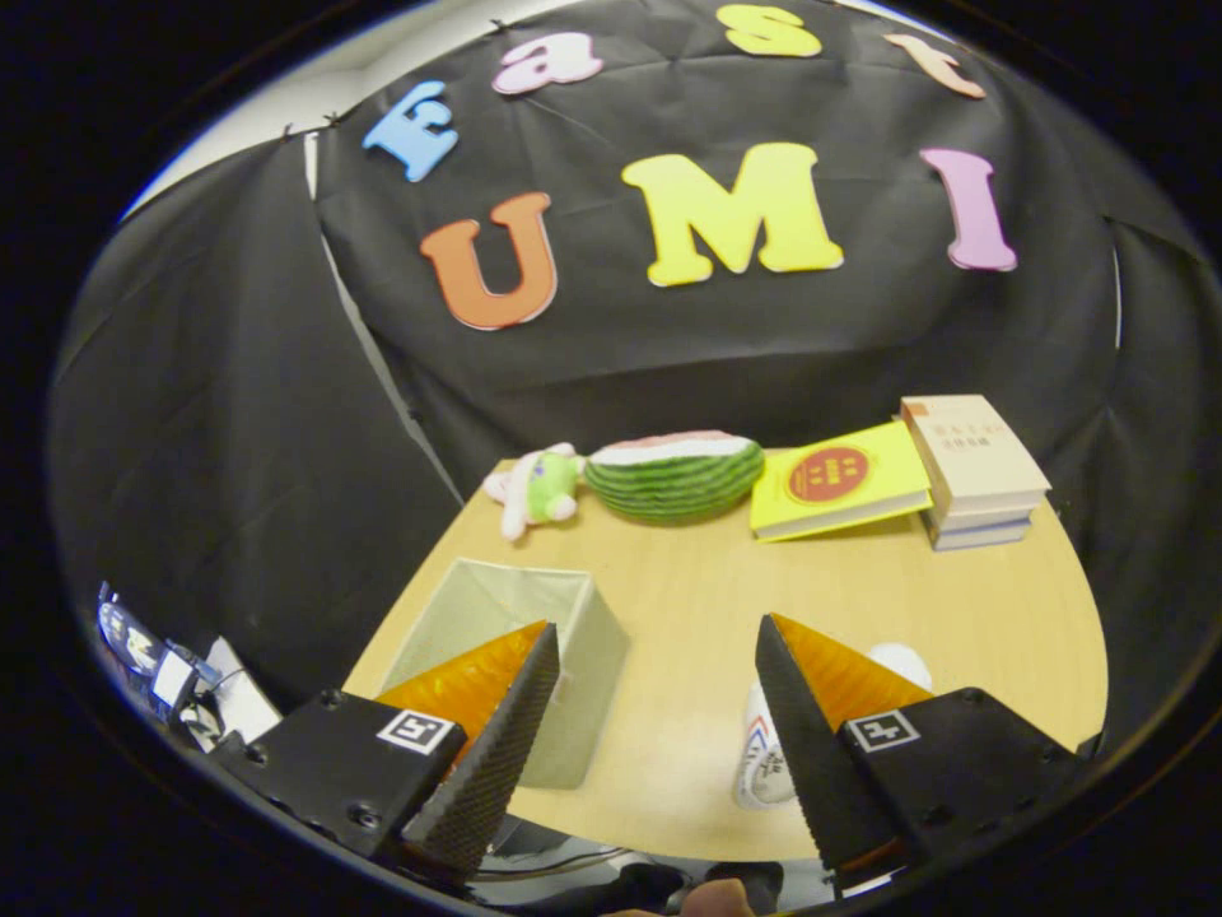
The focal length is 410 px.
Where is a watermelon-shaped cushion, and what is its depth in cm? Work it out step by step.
Location: (666, 479)
Edges: (594, 489), (763, 466)
Size in the image = √((763 − 594)² + (489 − 466)²) = 171 px
Actual size ≈ 27.4 cm
Distance from the camera = focal length × actual size / size in the image = 410 × 27.4 / 171 = 65.7 cm
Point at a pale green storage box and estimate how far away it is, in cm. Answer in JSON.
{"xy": [490, 600], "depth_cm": 48.6}
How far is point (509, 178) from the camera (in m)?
0.58
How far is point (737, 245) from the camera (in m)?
0.61
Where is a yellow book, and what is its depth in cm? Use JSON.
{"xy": [847, 482], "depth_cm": 55.5}
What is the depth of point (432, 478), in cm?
106.4
